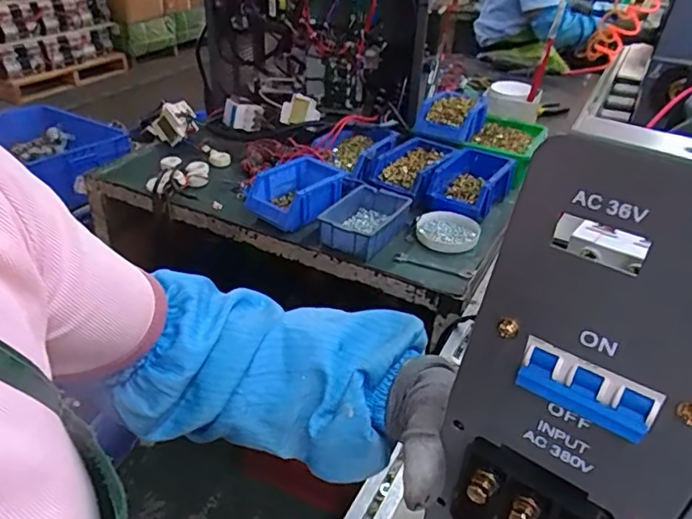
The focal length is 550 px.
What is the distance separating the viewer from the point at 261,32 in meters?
1.351

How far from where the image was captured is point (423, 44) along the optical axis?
46.77 inches

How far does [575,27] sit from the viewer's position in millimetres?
2058

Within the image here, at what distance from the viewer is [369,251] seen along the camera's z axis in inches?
33.91

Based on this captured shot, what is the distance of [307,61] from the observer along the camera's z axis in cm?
132.8

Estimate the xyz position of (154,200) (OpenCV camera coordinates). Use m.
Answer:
(-0.348, -0.107, 0.995)

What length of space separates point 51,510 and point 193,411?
165 mm

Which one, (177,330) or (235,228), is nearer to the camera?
(177,330)

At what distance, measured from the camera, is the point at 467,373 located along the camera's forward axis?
26.8cm

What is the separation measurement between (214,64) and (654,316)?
1361 mm

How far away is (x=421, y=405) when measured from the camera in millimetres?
324

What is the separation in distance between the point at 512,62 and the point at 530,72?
0.122m

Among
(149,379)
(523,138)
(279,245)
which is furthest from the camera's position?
(523,138)

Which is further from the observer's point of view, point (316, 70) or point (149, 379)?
point (316, 70)

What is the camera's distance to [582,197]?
19.3cm

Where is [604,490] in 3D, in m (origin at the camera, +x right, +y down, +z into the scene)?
(0.114, 0.102, 0.243)

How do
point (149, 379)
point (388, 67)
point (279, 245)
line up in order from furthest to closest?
point (388, 67), point (279, 245), point (149, 379)

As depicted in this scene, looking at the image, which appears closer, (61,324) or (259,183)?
(61,324)

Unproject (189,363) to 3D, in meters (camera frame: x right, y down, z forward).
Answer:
(-0.101, 0.067, 0.351)

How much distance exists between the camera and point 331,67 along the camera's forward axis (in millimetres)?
1306

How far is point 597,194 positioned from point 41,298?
242 millimetres

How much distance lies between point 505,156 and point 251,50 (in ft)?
2.286

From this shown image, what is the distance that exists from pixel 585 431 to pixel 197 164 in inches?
38.88
